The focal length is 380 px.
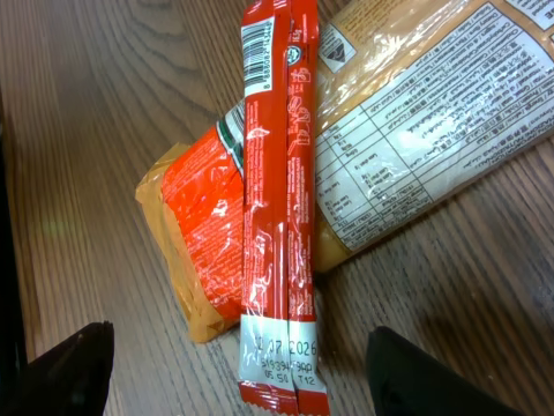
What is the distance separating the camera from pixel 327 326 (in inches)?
6.23

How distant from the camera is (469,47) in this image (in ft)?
0.401

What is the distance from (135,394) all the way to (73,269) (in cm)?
9.4

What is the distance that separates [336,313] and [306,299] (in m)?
0.037

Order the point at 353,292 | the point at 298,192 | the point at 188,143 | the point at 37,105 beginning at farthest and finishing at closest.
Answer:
the point at 37,105 > the point at 188,143 > the point at 353,292 > the point at 298,192

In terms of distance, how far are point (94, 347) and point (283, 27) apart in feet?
0.409

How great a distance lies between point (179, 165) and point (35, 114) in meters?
0.203

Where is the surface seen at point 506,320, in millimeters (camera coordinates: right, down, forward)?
(76, 38, 133)

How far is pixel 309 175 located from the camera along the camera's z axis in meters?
0.132

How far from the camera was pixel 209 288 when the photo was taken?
0.488 ft

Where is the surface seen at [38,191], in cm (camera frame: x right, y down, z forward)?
(-18.5, -1.3, 27.2)

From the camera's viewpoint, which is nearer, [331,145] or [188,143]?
[331,145]

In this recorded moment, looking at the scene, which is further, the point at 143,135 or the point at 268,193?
the point at 143,135

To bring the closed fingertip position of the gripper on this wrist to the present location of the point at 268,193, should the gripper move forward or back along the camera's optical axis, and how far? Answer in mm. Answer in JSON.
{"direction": "forward", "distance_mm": 40}

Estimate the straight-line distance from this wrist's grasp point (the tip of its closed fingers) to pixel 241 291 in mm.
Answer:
44

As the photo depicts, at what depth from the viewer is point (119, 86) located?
9.64 inches

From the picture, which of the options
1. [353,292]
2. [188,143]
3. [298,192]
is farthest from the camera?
[188,143]

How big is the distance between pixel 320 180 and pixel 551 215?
3.00 inches

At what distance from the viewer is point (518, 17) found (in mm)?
116

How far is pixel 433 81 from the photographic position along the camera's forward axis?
12.6 centimetres

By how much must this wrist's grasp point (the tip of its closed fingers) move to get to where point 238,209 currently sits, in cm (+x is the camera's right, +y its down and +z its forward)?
(-0.6, -3.4, 5.5)

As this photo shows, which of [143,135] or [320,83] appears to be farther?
[143,135]

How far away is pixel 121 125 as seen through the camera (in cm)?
23.8

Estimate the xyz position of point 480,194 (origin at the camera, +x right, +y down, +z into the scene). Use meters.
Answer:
(0.073, -0.005, 0.142)

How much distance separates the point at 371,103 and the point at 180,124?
12.0 centimetres

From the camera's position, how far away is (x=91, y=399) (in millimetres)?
81

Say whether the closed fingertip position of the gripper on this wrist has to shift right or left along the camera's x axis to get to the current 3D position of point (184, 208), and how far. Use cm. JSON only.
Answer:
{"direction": "left", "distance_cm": 3.2}
